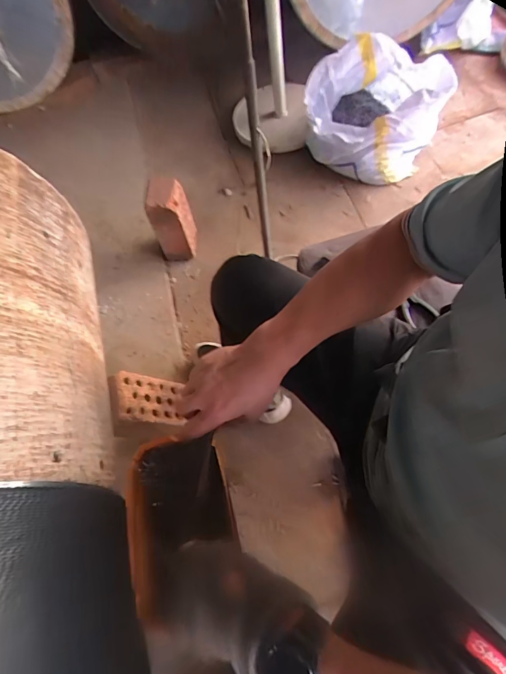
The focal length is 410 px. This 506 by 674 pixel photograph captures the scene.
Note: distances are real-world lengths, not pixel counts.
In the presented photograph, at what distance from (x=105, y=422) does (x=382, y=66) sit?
4.097ft

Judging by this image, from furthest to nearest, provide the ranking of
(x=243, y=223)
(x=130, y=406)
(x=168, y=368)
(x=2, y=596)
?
(x=243, y=223), (x=168, y=368), (x=130, y=406), (x=2, y=596)

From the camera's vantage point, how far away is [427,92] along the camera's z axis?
1.101m

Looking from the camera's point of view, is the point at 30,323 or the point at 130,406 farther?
the point at 130,406

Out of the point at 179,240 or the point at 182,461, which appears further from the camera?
the point at 179,240

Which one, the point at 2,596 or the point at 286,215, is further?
the point at 286,215

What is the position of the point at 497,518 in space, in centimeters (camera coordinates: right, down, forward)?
(18.6, 13.8, 31.3)

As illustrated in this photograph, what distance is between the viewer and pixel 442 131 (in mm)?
1239

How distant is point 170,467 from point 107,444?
0.370ft

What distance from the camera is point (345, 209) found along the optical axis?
119.5cm

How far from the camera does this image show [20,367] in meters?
0.500

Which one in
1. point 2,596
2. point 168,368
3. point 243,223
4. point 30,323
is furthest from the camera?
point 243,223

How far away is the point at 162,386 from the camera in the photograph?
0.879 metres

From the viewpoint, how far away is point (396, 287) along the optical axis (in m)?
0.464

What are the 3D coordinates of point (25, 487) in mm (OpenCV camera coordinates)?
(-239, 158, 431)

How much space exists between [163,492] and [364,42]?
4.022 ft

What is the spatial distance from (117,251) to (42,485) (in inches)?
34.73

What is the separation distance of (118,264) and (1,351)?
74.2cm

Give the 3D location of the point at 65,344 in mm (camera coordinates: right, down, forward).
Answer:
(-267, 11, 587)

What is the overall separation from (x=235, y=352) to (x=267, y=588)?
23.5 cm

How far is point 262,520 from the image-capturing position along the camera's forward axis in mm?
854

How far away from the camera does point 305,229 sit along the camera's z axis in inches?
46.53

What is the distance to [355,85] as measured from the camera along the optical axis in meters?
1.254
